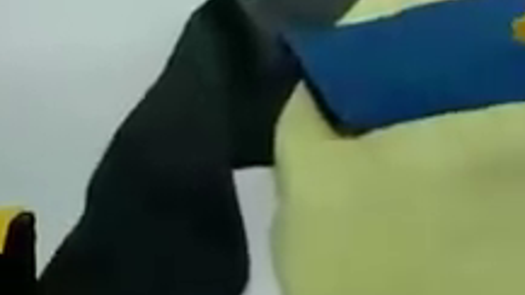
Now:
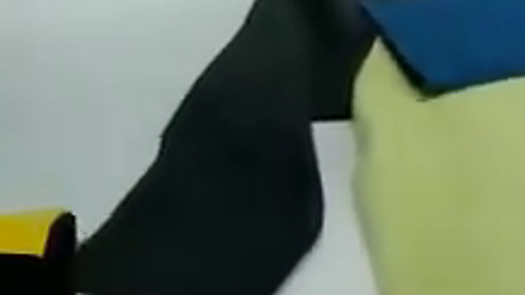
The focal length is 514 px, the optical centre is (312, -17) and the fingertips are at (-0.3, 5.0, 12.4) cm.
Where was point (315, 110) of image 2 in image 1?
[236, 155]
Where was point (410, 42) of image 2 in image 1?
[334, 81]
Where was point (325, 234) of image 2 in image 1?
[250, 285]
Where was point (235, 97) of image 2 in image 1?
[158, 143]
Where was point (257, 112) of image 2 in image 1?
[179, 158]
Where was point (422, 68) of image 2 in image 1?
[344, 109]
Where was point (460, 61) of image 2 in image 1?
[389, 98]
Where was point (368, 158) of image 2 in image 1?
[288, 205]
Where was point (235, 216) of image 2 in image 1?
[167, 267]
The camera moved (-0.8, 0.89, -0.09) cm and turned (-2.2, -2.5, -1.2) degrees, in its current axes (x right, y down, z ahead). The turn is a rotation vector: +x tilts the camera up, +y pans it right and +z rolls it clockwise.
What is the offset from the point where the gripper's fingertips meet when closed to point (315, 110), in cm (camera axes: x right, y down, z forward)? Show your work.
Match in image 1: (236, 155)
Lens distortion: too large to triangulate
Estimated depth: about 30.2 cm
Right of the camera = (x - centre x) * depth / focal length = (315 - 312) * 30.2 / 514 = 0.2 cm
Down from the camera = (y - centre y) * depth / focal length = (110 - (-17)) * 30.2 / 514 = 7.5 cm
From the fingertips = (right, down, depth) - fingertips = (0.2, 7.5, 30.2) - (-0.3, 5.0, 12.4) = (0.5, 2.5, 17.8) cm
Is that point where the fingertips would close? no
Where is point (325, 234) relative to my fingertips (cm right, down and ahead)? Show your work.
Match in image 1: (250, 285)
Lens distortion: too large to triangulate
Estimated depth: about 24.1 cm
Right of the camera: about 0.7 cm
Down from the camera: about 12.9 cm
From the fingertips = (right, down, depth) - fingertips = (0.7, 12.9, 24.1) - (-0.3, 5.0, 12.4) = (1.0, 7.9, 11.7) cm
Is that point where the fingertips would close? no
